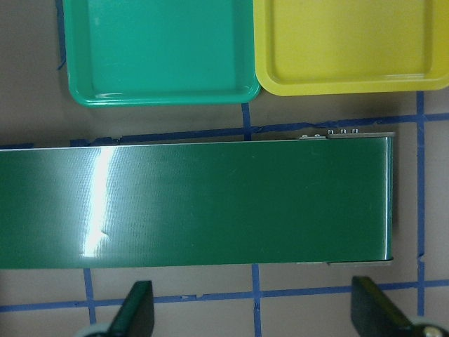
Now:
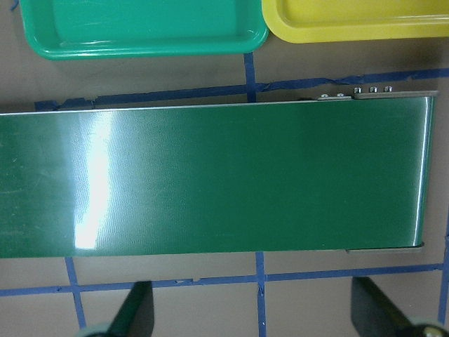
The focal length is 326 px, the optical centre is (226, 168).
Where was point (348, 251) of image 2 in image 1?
[329, 265]
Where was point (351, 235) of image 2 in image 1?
[330, 250]
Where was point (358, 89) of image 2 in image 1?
[331, 131]
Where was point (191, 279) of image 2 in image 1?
[195, 295]
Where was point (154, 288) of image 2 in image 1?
[161, 303]
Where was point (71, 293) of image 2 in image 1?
[87, 307]
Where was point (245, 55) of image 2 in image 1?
[242, 104]
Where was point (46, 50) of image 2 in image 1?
[84, 100]
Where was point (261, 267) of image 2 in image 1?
[257, 284]
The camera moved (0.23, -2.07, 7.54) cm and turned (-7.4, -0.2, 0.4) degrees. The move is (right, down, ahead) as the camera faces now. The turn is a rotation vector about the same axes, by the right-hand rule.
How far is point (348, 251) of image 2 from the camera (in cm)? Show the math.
Match in image 1: (329, 265)
Lens distortion: small
Corrected for the turn = (329, 265) rotated by (7.4, 0.2, -0.4) degrees = (328, 220)
Parallax in y = 220 - 251 = -31 px
Pixels from centre = 220 - 168 = 52 px
Depth = (focal length × move down - pixels from centre × move ahead) / parallax = (326 × (-2.07) - 52 × 7.54) / (-31) = (-674.82 - 392.08) / (-31) = -1066.9 / (-31) = 34.4 cm
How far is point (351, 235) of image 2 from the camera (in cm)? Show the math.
Match in image 1: (330, 250)
Lens distortion: small
Corrected for the turn = (330, 250) rotated by (7.4, 0.2, -0.4) degrees = (329, 206)
Parallax in y = 206 - 235 = -29 px
Pixels from centre = 206 - 168 = 38 px
Depth = (focal length × move down - pixels from centre × move ahead) / parallax = (326 × (-2.07) - 38 × 7.54) / (-29) = (-674.82 - 286.52) / (-29) = -961.34 / (-29) = 33.1 cm
